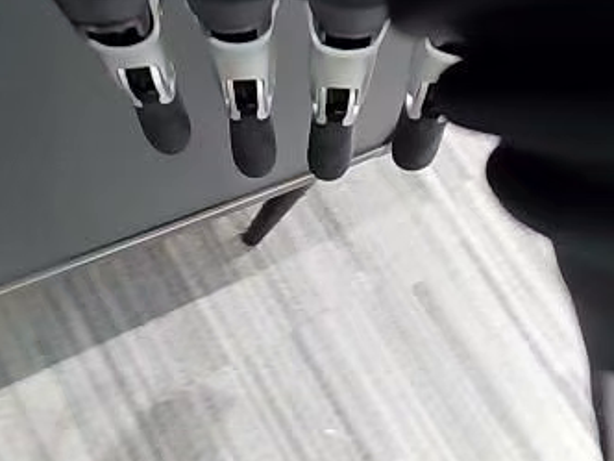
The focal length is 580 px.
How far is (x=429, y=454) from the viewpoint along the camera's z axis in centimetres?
68.6

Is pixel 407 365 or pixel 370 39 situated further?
pixel 407 365

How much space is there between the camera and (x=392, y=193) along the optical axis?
857 millimetres

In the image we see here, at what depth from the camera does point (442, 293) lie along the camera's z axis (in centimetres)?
80.7

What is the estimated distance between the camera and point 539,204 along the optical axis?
6.9 cm

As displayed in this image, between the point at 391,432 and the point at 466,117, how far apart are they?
0.669 meters

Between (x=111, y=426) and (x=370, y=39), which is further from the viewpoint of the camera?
(x=111, y=426)

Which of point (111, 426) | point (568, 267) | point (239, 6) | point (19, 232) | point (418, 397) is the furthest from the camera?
point (418, 397)

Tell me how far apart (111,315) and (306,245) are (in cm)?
26.2

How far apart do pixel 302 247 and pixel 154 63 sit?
62.7cm

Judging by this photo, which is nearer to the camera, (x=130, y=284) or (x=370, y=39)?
(x=370, y=39)

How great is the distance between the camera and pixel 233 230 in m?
0.731

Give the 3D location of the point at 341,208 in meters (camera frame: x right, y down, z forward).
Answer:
(0.047, -0.029, 0.810)

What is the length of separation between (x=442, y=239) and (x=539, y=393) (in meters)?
0.250

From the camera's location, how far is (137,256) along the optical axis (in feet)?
2.190

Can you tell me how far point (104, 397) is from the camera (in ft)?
1.915

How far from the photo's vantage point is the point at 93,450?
1.829 ft

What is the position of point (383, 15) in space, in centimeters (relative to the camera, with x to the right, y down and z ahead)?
(1.5, -4.4, 12.0)

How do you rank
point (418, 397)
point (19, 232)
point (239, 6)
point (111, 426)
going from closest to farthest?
point (239, 6) < point (19, 232) < point (111, 426) < point (418, 397)

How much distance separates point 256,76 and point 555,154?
100 mm

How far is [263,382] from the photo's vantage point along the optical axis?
25.73 inches

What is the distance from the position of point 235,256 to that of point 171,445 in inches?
9.26

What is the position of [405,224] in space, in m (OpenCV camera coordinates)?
(0.143, -0.006, 0.839)
